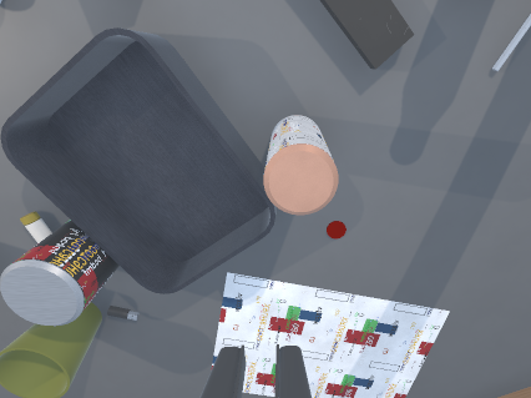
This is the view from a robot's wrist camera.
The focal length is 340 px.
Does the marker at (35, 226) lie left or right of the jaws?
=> Going by the photo, left.
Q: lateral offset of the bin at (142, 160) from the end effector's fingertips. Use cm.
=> From here, 14.5 cm to the left.
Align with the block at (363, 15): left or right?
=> I'm going with right.
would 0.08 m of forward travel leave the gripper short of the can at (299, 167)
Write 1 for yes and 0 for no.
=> 1
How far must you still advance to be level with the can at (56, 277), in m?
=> 0.173 m more.
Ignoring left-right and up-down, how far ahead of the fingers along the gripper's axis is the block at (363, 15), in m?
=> 0.259 m in the pointing direction.
